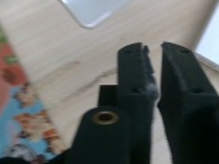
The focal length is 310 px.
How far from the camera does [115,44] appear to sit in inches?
11.37

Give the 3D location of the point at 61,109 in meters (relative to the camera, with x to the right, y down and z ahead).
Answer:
(-0.042, 0.024, 0.279)

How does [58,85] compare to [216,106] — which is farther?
[58,85]

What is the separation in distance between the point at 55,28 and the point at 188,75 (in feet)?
0.71

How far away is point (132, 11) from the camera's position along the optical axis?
29.4cm

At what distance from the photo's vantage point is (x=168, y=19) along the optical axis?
295mm

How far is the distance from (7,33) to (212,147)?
24.7cm

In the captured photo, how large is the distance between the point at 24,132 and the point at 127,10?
145 mm

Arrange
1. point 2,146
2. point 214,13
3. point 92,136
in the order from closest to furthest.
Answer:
point 92,136 → point 2,146 → point 214,13

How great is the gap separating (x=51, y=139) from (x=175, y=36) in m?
0.15

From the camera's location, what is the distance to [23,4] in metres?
0.29

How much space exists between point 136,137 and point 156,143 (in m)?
0.20

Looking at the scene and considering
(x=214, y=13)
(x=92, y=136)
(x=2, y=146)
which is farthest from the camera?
(x=214, y=13)

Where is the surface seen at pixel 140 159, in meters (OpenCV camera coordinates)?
(0.008, 0.020, 0.083)

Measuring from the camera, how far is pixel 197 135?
8.2cm

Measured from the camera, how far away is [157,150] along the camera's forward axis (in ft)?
0.91

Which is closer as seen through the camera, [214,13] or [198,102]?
[198,102]

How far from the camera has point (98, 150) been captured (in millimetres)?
64

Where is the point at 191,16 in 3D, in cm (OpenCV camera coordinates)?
(8.2, -6.5, 29.6)

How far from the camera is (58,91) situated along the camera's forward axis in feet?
0.92

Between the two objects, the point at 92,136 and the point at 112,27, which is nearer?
the point at 92,136

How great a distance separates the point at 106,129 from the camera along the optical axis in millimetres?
71
